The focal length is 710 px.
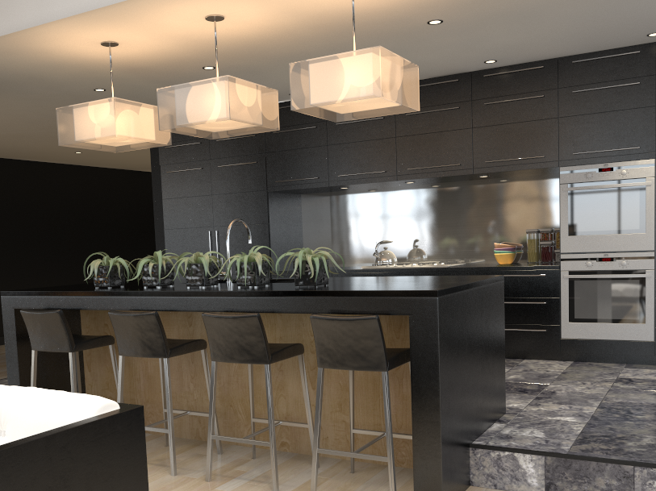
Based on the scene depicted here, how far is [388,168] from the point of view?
6771 millimetres

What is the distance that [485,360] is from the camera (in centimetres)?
397

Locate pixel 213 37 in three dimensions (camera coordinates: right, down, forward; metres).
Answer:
(-0.79, -1.42, 4.98)

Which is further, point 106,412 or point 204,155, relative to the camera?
point 204,155

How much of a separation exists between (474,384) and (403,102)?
1.58 metres

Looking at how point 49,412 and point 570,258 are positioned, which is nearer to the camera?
point 49,412

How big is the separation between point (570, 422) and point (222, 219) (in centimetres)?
458

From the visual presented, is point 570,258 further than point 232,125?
Yes

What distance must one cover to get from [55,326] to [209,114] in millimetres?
1643

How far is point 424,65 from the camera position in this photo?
6.12 meters

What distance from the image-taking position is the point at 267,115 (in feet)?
14.9

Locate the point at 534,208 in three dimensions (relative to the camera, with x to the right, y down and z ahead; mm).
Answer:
(1932, -339, 6833)

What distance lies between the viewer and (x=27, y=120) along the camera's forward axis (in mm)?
7619

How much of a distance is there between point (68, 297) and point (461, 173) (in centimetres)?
359

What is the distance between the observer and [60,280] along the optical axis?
36.7ft

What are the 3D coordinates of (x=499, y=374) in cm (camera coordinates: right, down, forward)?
(101, 77, 422)

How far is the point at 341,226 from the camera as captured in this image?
778 cm

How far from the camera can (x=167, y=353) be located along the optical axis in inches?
159

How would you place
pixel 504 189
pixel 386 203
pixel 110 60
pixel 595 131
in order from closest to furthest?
pixel 110 60 < pixel 595 131 < pixel 504 189 < pixel 386 203

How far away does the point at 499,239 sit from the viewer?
6991mm

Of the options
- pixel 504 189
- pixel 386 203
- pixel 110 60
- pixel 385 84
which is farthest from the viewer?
pixel 386 203

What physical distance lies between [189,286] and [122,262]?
0.62 meters

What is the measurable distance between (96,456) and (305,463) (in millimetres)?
2029
